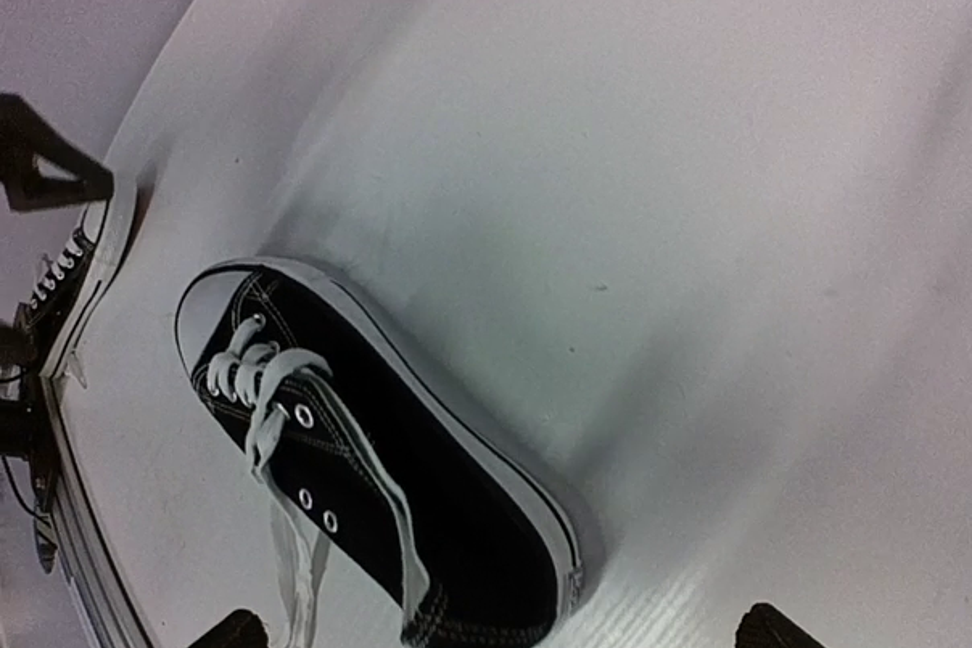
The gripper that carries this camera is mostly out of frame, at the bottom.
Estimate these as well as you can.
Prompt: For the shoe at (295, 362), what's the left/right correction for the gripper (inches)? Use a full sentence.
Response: Measured left/right from the fingertips, the shoe at (295, 362) sits 3.1 inches left.

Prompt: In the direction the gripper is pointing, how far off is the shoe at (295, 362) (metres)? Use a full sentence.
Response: The remaining forward travel before the fingers are even with the shoe at (295, 362) is 0.115 metres.

